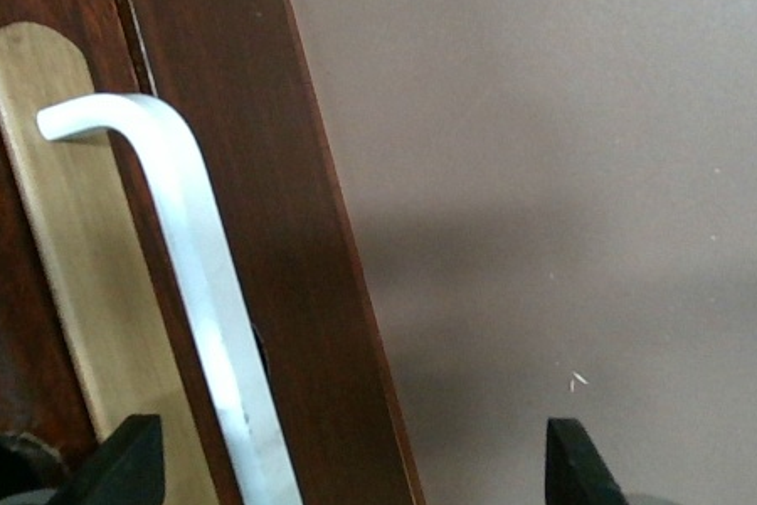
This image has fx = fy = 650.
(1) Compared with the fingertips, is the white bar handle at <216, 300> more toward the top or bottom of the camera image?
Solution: Top.
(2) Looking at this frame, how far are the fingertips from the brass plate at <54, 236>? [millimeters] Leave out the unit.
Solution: 90
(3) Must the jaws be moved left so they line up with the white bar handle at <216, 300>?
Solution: Yes.
